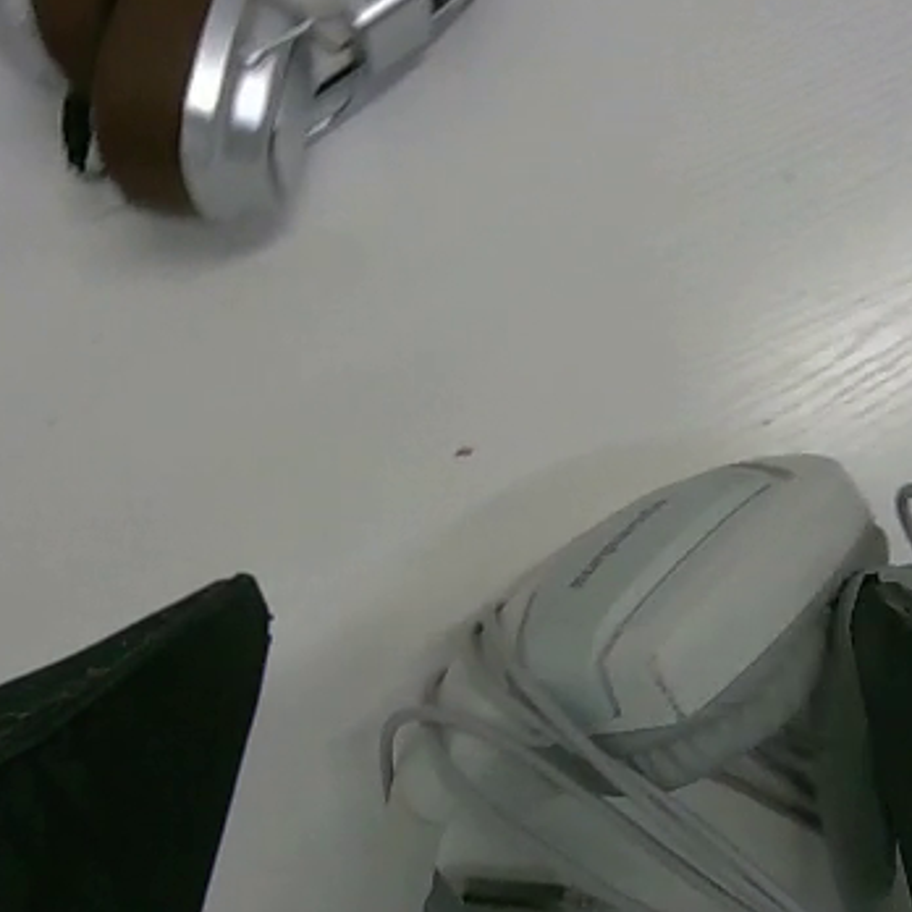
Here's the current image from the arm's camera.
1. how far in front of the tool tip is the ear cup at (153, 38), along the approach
7.4 inches.
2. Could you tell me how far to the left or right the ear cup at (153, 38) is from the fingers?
Left: 4.4 inches.
